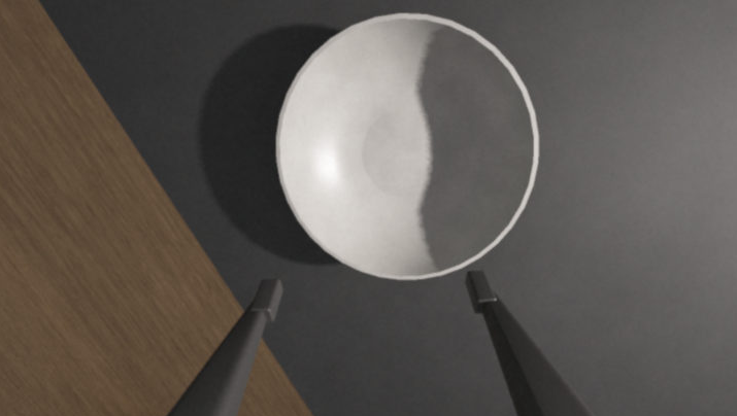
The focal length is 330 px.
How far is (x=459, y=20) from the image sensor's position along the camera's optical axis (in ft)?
0.824

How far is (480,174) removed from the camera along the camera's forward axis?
263 millimetres

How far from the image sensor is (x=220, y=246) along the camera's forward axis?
0.345m

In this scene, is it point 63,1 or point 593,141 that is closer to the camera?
point 593,141

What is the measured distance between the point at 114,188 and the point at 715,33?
5.771 feet

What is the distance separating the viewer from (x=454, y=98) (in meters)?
0.256

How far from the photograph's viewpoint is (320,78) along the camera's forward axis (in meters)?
0.246

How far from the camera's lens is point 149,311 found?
5.092 ft

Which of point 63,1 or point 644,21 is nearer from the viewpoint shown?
point 644,21

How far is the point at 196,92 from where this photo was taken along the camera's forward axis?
30.7 cm

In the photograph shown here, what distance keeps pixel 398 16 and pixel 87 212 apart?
1.761 meters

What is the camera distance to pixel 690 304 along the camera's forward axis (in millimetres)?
270

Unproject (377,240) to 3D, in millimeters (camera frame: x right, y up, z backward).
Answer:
(9, -28, -284)

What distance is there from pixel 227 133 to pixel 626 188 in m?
0.351

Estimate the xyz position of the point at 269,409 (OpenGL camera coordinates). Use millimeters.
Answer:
(-469, -968, -1576)

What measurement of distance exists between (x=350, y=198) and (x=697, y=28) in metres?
0.287
